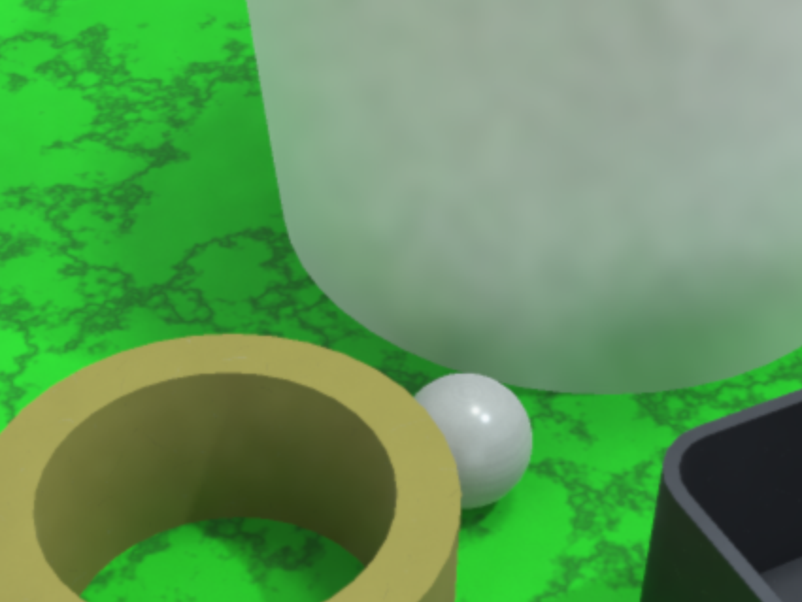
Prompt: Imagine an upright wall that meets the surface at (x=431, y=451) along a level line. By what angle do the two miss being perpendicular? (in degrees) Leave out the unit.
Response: 0

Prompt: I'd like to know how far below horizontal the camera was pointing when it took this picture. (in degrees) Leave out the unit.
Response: 39

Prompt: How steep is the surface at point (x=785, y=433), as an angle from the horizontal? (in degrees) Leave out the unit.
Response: 90

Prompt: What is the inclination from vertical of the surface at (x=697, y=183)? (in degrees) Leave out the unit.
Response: 6

